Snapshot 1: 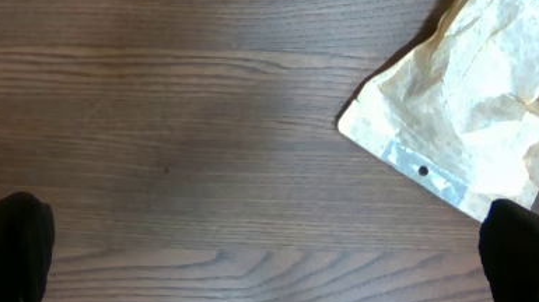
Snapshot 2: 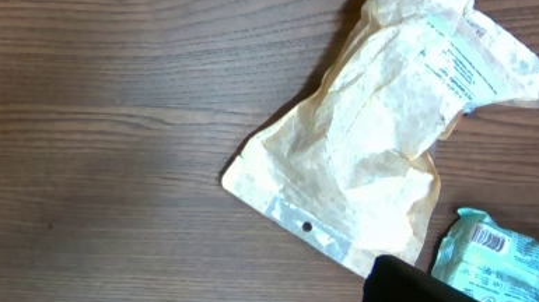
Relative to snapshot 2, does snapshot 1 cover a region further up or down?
Down
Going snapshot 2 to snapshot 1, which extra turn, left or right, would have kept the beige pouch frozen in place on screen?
Right
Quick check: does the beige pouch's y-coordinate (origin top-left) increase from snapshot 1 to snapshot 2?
Yes
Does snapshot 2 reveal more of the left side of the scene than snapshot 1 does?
No
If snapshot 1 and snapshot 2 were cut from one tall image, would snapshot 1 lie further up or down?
Down
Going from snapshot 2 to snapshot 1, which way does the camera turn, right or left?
Left
